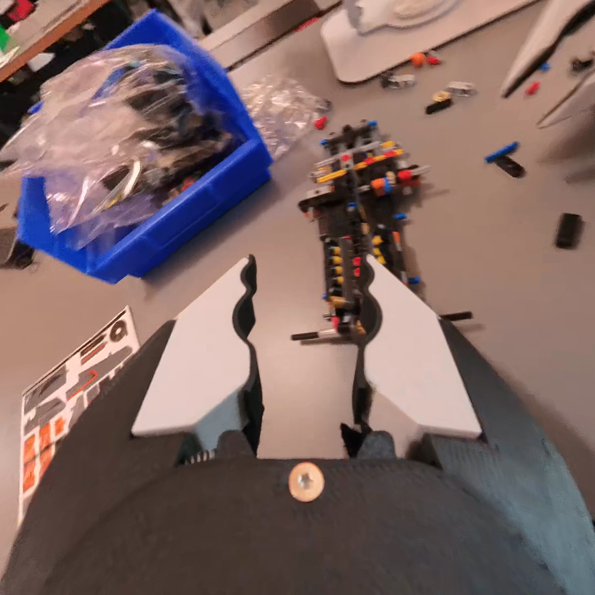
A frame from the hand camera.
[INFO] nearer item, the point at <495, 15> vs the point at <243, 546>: The point at <243, 546>.
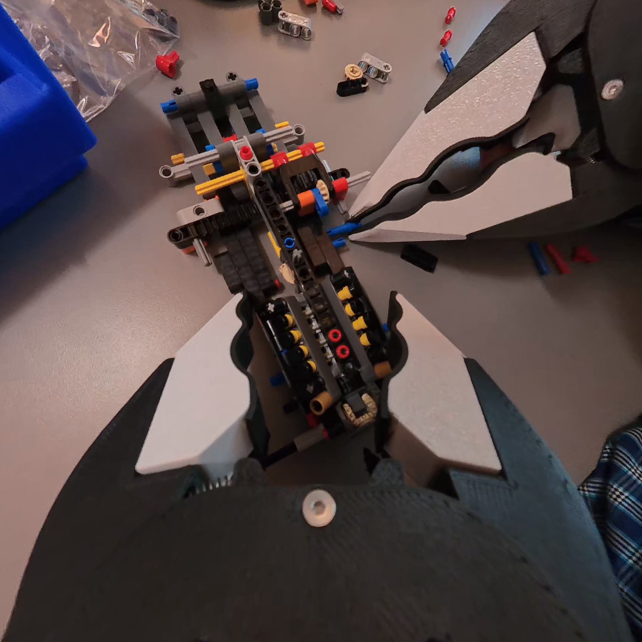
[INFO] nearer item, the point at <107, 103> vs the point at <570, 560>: The point at <570, 560>.
